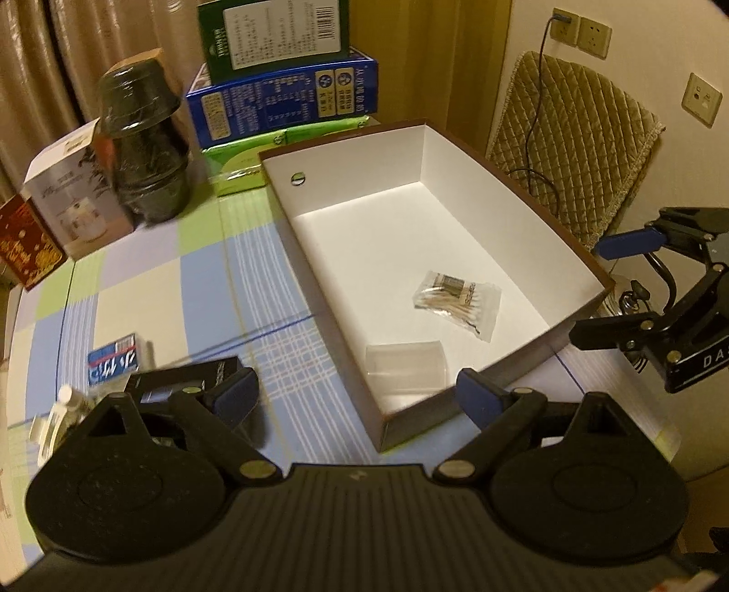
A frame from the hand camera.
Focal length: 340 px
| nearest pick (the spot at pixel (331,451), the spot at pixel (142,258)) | the spot at pixel (331,451) |
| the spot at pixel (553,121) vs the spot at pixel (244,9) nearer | the spot at pixel (244,9) |
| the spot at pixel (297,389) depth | 32.5 centimetres |
